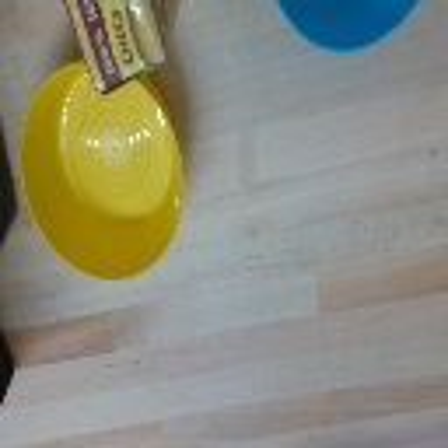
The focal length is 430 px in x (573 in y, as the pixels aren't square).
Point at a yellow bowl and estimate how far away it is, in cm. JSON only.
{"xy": [103, 166], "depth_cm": 36.2}
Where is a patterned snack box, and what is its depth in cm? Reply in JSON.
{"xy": [120, 36], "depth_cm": 21.8}
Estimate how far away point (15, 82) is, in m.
0.337
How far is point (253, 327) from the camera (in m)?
0.415
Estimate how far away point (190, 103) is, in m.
0.339
